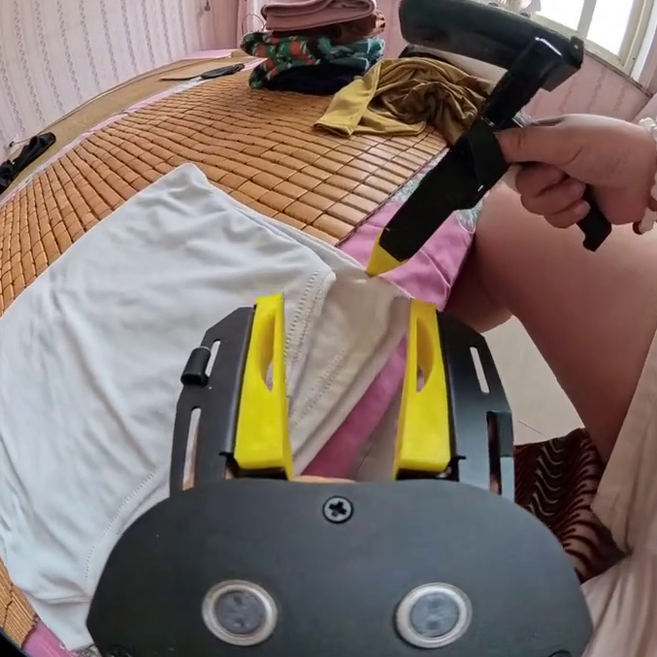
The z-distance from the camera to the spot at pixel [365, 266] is 24 cm.
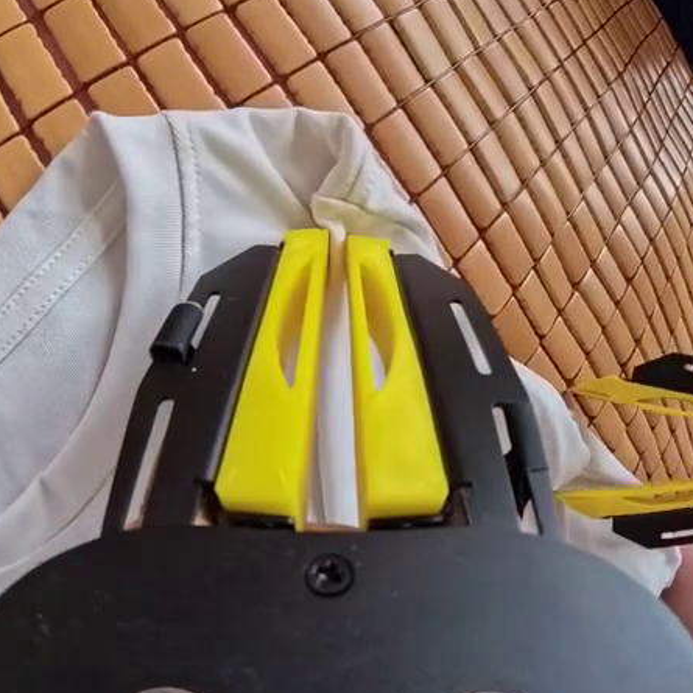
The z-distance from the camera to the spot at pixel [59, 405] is 14 cm.
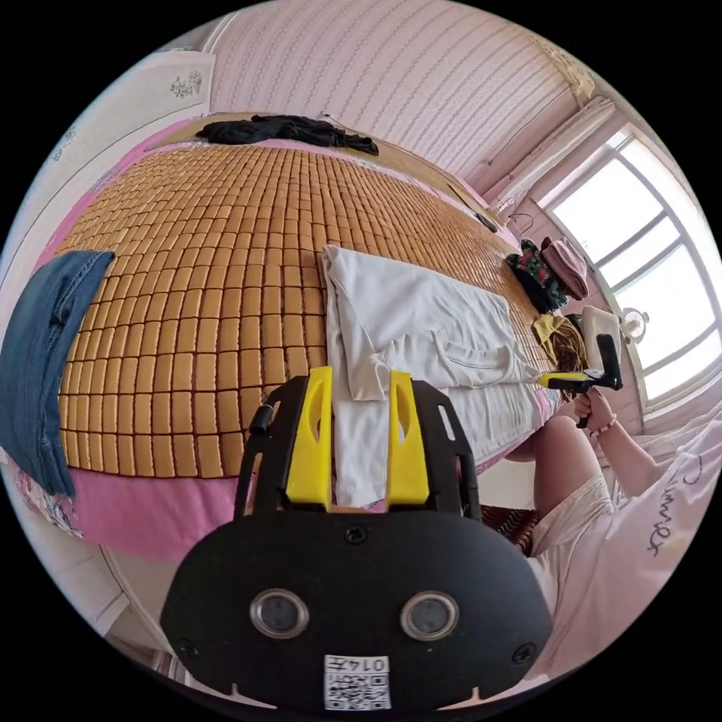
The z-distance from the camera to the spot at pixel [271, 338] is 21 cm.
